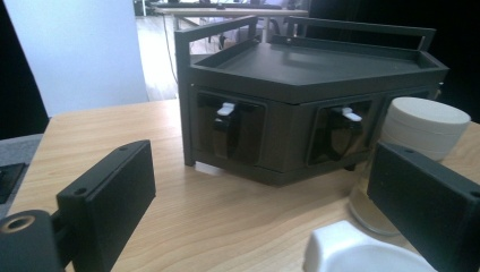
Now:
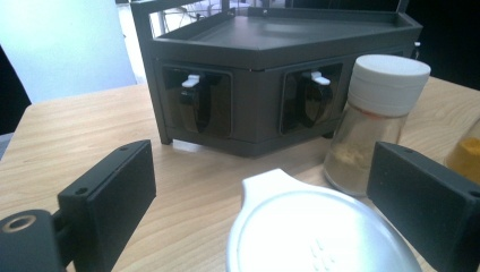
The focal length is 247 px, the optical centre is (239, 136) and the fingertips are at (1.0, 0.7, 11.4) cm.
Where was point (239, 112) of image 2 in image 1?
[269, 142]
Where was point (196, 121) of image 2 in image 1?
[227, 148]
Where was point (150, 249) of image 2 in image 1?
out of view
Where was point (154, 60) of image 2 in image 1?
[189, 86]
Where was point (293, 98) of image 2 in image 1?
[323, 131]
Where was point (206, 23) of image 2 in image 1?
[235, 49]
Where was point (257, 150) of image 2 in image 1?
[283, 179]
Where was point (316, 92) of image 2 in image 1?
[345, 127]
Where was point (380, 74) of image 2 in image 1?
[419, 119]
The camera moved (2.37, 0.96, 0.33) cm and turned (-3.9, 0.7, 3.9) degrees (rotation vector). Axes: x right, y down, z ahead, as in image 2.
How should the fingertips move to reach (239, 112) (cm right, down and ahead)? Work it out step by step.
In image 1: (269, 142)
Lens distortion: small
Without the rotation = (269, 142) rotated by (3.9, -0.7, -3.9) degrees = (266, 123)
Disparity in x = 266 - 239 = 27 px
Pixels from centre = 266 - 239 = 27 px
Depth = (focal length · move right - pixels from centre · move ahead) / disparity = (247 · 2.37 - 27 · 0.33) / 27 = (585.39 - 8.91) / 27 = 576.48 / 27 = 21.4 cm
Right of the camera = (x - centre x) · depth / focal length = (239 - 239) · 21.4 / 247 = 0.0 cm
Down from the camera = (y - centre y) · depth / focal length = (112 - 136) · 21.4 / 247 = -2.1 cm
From the fingertips = (right, down, depth) - fingertips = (0.0, -2.1, 21.4) - (1.0, 0.7, 11.4) = (-1.0, -2.8, 10.0) cm
Between the fingers? no
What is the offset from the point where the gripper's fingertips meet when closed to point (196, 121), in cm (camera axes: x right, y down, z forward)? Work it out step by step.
In image 1: (227, 148)
Lens distortion: small
Without the rotation = (227, 148) rotated by (3.9, -0.7, -3.9) degrees = (224, 132)
Disparity in x = 224 - 196 = 28 px
Pixels from centre = 224 - 239 = -15 px
Depth = (focal length · move right - pixels from centre · move ahead) / disparity = (247 · 2.37 - (-15) · 0.33) / 28 = (585.39 - (-4.95)) / 28 = 590.34 / 28 = 21.1 cm
Right of the camera = (x - centre x) · depth / focal length = (196 - 239) · 21.1 / 247 = -3.7 cm
Down from the camera = (y - centre y) · depth / focal length = (121 - 136) · 21.1 / 247 = -1.3 cm
From the fingertips = (right, down, depth) - fingertips = (-3.7, -1.3, 21.1) - (1.0, 0.7, 11.4) = (-4.7, -2.0, 9.7) cm
Between the fingers? no
